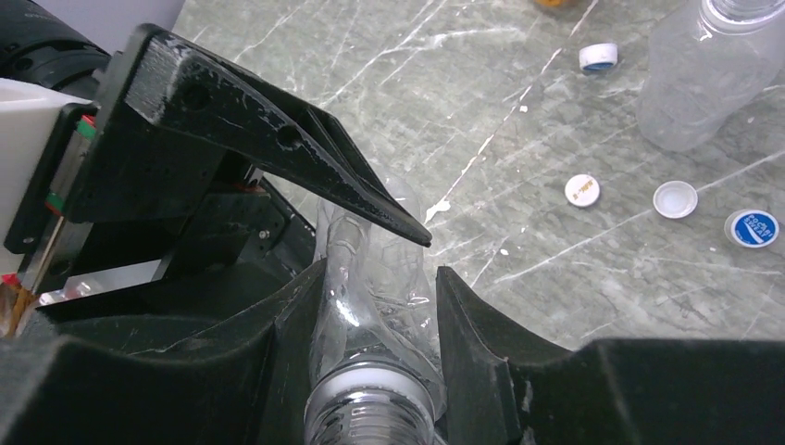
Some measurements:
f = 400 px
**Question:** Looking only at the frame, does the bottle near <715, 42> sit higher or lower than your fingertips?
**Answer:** higher

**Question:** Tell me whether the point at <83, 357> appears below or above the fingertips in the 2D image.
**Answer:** below

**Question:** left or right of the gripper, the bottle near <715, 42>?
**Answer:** right

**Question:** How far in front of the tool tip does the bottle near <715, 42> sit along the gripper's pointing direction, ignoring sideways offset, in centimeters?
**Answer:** 9.9

